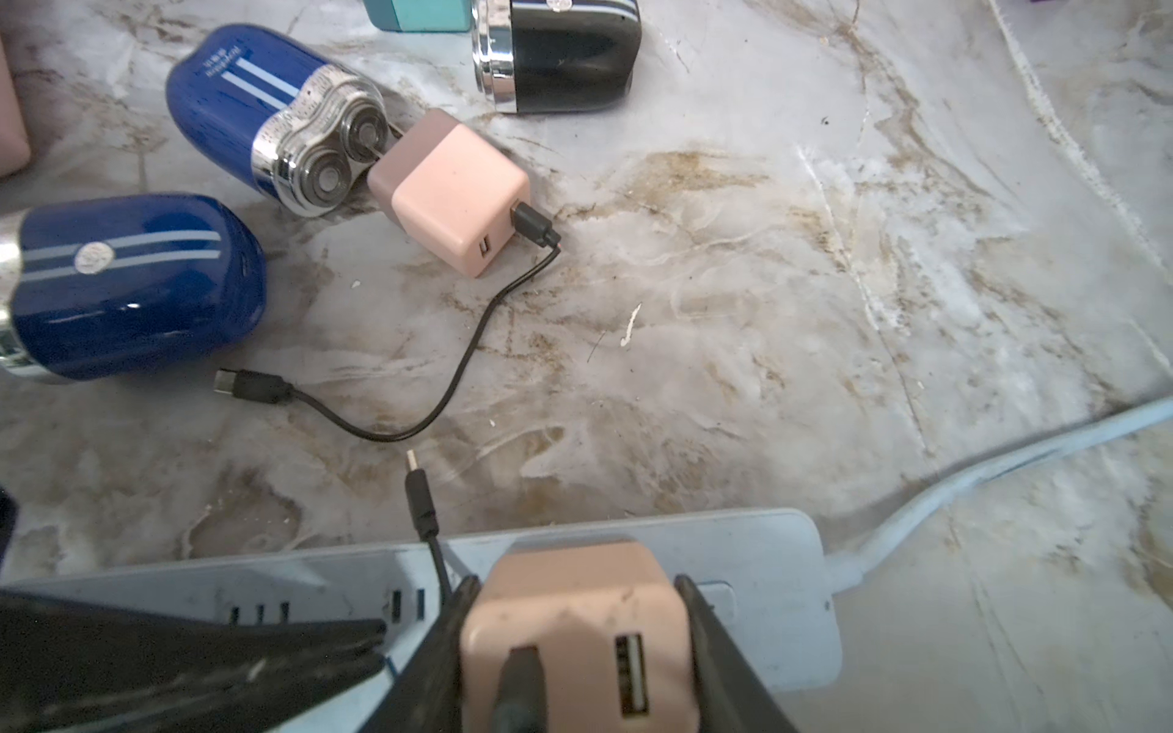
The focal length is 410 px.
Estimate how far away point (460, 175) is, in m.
0.147
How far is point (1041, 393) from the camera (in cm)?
16.7
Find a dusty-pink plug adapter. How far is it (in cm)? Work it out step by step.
Location: (449, 189)
Edge pixels: (429, 249), (504, 155)
Span in the image = sqrt((504 - 429)**2 + (249 - 155)**2) = 120 px
Physical span ~ 4.2 cm
Depth = focal length * physical span / span in the image = 410 * 4.2 / 120 = 14.3 cm
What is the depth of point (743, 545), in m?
0.116
